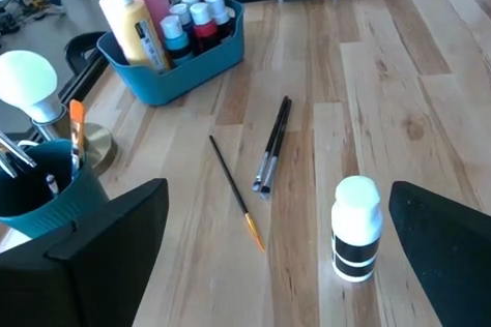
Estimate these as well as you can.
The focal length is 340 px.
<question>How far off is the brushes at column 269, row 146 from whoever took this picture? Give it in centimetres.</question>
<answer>About 38.6 centimetres.</answer>
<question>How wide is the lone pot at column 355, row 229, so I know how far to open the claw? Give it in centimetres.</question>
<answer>About 3.2 centimetres.</answer>
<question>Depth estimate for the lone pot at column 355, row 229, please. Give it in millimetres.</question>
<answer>About 217 millimetres.</answer>
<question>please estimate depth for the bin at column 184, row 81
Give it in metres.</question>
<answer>About 0.480 metres.</answer>
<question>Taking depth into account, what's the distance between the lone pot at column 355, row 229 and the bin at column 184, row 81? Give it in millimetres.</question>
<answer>About 341 millimetres.</answer>
